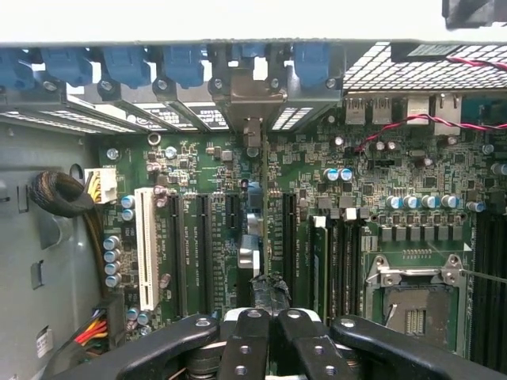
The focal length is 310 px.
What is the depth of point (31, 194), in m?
0.162
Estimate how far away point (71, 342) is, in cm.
18.3
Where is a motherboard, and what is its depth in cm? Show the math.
Position in the image: (367, 231)
Opposite edges: (105, 216), (475, 235)
Apparent size = √((475 - 105)² + (235 - 216)²) = 370 px
True size ≈ 27.4 cm
Distance from the camera = focal length · true size / apparent size = 310 · 27.4 / 370 = 23.0 cm
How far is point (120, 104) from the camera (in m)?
0.123
